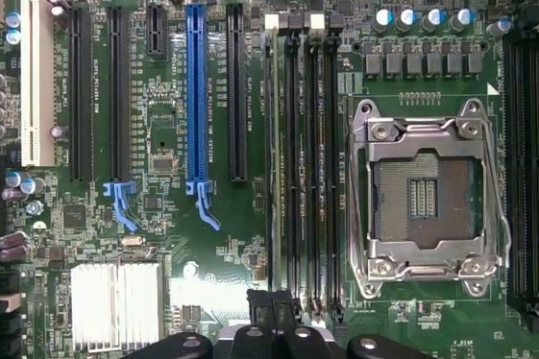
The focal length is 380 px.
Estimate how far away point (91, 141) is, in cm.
19.8
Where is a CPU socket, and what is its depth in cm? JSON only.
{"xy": [427, 201], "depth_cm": 19.4}
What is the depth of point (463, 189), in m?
0.194
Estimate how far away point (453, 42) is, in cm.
19.7
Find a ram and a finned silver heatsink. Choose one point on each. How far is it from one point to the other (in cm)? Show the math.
Ram: pixel (277, 148), depth: about 19.5 cm
Finned silver heatsink: pixel (117, 303), depth: about 19.1 cm
Gap across the image: about 11.3 cm
Depth gap = 19.5 - 19.1 = 0.4 cm
Total distance = sqrt(gap across the image^2 + depth gap^2) = sqrt(11.3^2 + 0.4^2) = 11.3 cm
